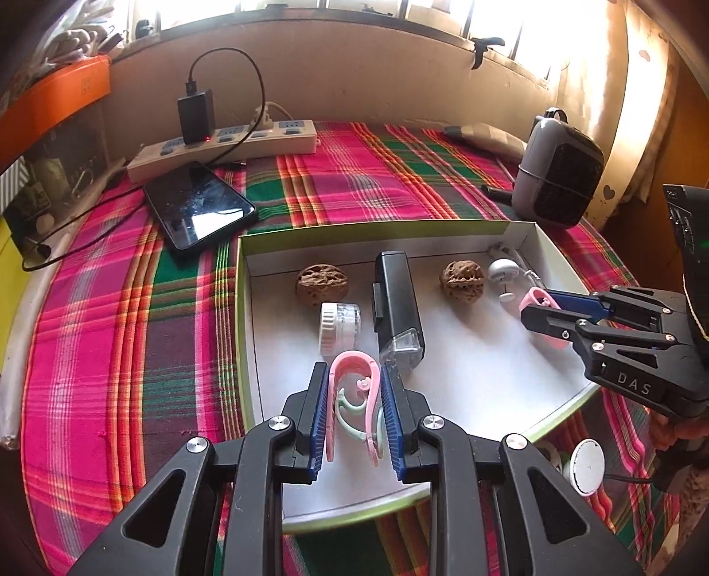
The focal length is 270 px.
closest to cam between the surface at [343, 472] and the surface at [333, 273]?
surface at [343, 472]
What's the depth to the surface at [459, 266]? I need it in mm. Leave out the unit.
163
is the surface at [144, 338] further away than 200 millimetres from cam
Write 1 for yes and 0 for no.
0
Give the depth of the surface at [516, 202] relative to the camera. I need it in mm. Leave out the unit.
264
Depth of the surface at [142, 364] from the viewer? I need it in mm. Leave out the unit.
125
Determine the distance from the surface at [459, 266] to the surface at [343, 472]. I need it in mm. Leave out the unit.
136
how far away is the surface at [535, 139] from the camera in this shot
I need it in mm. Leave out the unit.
206
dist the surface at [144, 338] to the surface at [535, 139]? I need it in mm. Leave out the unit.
387
